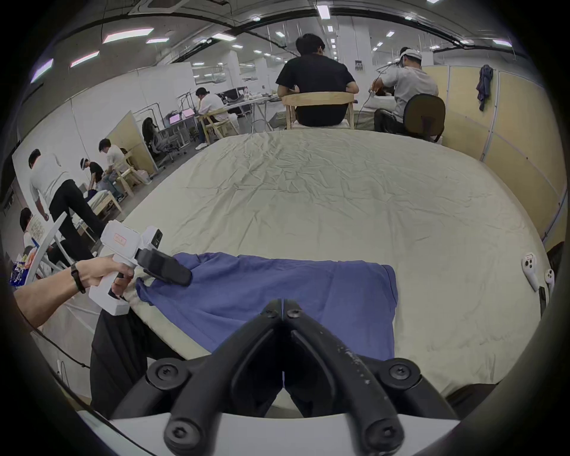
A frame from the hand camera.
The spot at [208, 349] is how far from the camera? 0.201 metres.
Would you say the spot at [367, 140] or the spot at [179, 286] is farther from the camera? The spot at [367, 140].
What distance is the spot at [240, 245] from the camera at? 0.353 metres.
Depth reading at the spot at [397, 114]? 0.986 metres.
